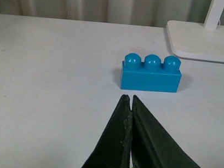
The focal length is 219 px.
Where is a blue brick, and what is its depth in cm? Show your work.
Pixel: (151, 74)
Edge pixels: (121, 71), (181, 74)
Span in the image = √((181 - 121)² + (74 - 71)²) = 60 px
Physical span ≈ 9.6 cm
Distance = focal length × physical span / span in the image = 219 × 9.6 / 60 = 35.0 cm
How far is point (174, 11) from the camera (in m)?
0.617
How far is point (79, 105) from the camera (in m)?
0.341
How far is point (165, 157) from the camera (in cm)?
6.4
